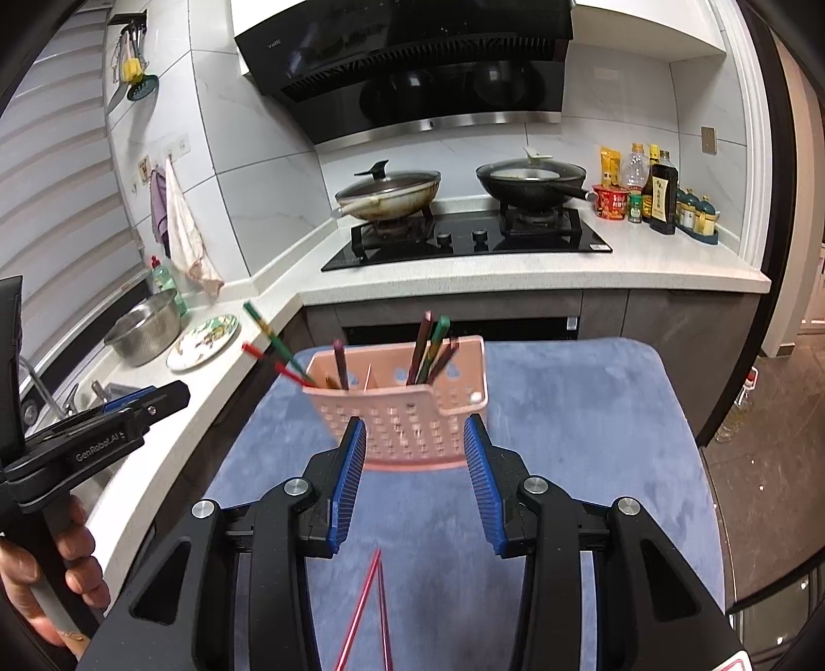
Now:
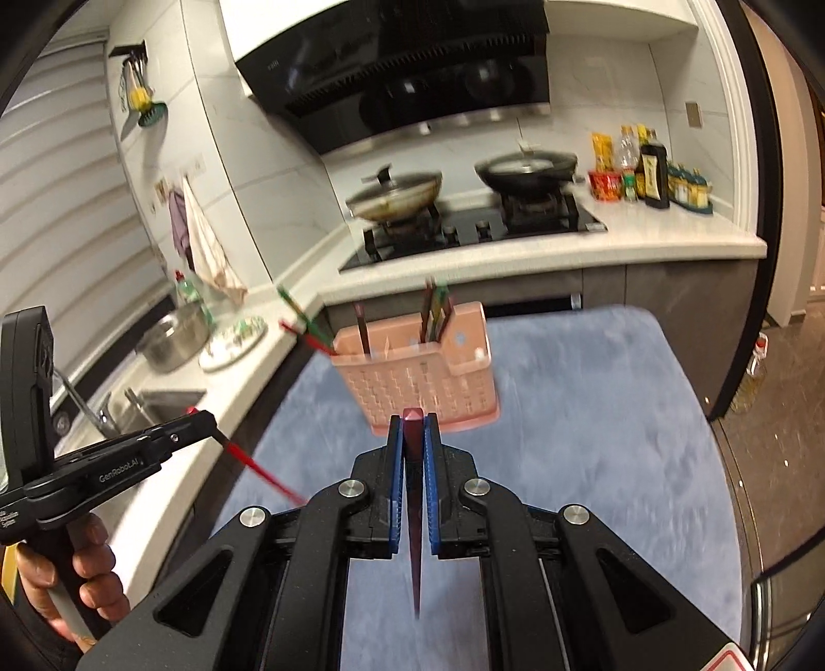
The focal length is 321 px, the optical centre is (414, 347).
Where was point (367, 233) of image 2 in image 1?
[355, 230]
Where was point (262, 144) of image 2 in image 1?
[253, 128]
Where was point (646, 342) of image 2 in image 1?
[649, 382]
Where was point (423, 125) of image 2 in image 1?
[425, 122]
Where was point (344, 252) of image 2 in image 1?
[329, 250]
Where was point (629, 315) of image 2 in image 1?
[633, 350]
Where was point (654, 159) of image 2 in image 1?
[664, 182]
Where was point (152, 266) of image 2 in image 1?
[130, 249]
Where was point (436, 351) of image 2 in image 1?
[426, 389]
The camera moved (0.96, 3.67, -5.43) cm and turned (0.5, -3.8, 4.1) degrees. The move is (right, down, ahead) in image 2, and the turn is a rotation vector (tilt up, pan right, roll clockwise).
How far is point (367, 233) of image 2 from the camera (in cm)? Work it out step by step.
Same point in image 1: (355, 230)
Lens distortion: small
Without the rotation = (355, 230) rotated by (-0.5, 3.8, -4.1) degrees = (369, 238)
Disparity in y = 238 - 233 = 5 px, too small to triangulate
Depth by eye ≈ 96.0 cm
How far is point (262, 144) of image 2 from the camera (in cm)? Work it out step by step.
Same point in image 1: (253, 128)
Lens distortion: too large to triangulate
Depth by eye ≈ 78.0 cm
